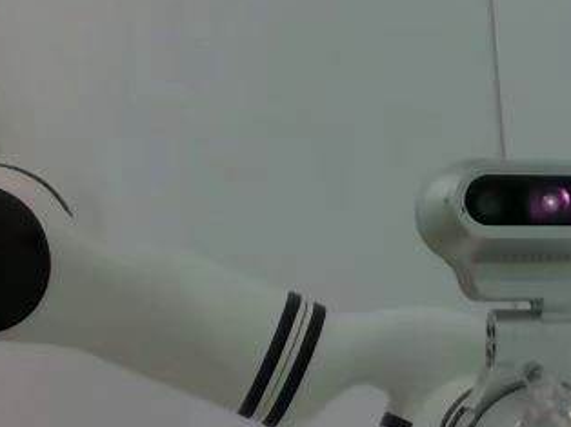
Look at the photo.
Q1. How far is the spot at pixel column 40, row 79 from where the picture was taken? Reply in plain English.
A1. The spot at pixel column 40, row 79 sits about 0.739 m away.

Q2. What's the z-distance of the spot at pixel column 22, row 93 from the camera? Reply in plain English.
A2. Estimated at 0.737 m.

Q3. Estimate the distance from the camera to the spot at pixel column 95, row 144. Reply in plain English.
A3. 0.743 m.

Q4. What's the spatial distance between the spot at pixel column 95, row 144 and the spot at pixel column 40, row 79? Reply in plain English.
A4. Roughly 0.054 m.

